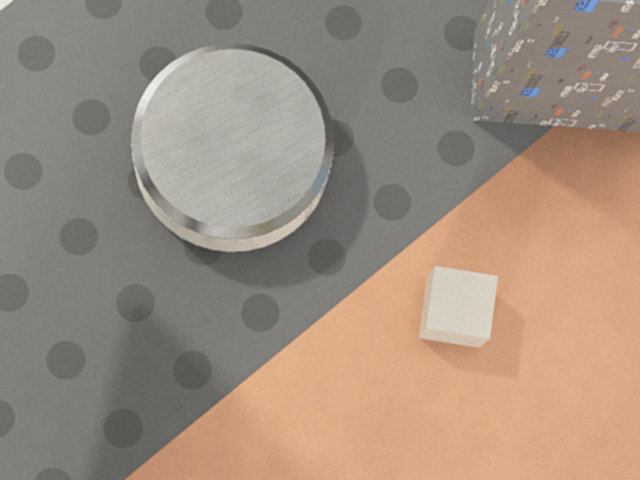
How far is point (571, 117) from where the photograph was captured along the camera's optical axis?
0.702m

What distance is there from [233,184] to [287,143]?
0.094ft

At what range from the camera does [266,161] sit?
0.669 metres

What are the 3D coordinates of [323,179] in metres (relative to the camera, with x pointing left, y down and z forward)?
(-0.001, -0.025, 0.672)

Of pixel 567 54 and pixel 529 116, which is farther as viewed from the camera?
pixel 529 116

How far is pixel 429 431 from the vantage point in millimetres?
685

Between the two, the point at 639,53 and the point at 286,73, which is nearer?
the point at 639,53

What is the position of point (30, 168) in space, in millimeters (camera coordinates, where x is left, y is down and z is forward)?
(126, -31, 698)

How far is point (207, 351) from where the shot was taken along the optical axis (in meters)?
0.686

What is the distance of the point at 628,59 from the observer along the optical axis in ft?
2.044

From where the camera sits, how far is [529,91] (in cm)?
66.9

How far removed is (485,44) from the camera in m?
0.685

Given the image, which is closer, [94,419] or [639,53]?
[639,53]

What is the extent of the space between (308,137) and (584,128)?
0.131 m

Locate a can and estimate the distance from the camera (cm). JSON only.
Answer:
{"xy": [232, 147], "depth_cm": 66.9}

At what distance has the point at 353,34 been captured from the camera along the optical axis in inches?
28.35

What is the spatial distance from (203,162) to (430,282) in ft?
0.355

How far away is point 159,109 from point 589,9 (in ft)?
0.631
